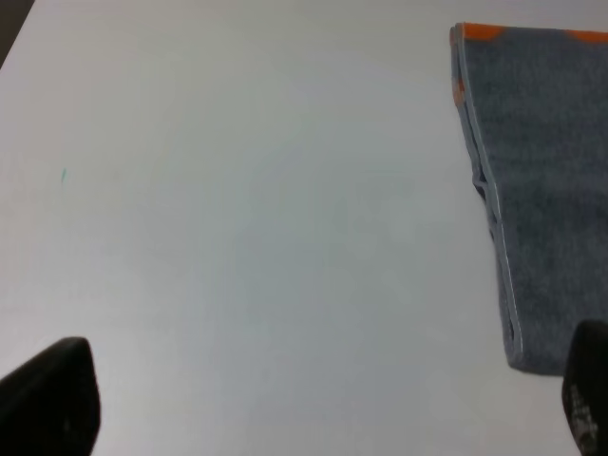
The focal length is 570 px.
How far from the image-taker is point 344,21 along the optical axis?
0.587 meters

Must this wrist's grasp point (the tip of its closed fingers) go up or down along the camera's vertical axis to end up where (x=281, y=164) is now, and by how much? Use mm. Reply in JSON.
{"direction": "up", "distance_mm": 85}

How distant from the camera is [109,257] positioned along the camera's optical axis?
413 mm

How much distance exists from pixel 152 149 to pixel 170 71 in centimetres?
9.3

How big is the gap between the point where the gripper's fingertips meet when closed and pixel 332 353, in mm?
271

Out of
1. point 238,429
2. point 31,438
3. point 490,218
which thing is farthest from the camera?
point 490,218

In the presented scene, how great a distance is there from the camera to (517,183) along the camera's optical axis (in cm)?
47.0

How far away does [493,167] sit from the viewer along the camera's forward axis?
1.577 ft

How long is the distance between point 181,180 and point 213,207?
0.036 metres

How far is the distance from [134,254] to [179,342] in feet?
0.253

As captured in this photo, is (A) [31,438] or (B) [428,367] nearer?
(A) [31,438]

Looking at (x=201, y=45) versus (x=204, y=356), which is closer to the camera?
(x=204, y=356)

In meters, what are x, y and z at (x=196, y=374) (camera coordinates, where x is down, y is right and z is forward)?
(0.092, -0.073, 0.372)

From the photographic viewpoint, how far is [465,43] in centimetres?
57.1

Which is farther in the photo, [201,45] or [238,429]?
[201,45]

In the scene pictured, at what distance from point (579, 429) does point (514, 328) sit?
0.304 m

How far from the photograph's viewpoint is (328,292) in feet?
1.363

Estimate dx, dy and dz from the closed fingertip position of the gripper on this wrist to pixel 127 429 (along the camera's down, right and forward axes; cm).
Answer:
(8.9, -11.2, 22.6)

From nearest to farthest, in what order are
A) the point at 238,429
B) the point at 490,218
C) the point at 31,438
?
the point at 31,438, the point at 238,429, the point at 490,218

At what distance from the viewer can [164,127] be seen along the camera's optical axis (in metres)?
0.485

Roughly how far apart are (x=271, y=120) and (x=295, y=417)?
0.840ft

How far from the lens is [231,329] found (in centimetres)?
39.2

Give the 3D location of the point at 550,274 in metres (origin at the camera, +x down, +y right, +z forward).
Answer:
(0.032, 0.178, 0.429)

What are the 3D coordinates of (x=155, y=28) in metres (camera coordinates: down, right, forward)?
(-0.192, -0.146, 0.550)

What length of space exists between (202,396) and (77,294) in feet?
0.372

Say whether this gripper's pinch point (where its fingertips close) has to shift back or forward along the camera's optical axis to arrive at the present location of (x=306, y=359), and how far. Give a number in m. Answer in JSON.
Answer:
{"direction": "forward", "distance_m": 0.261}

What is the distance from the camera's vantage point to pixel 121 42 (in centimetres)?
53.5
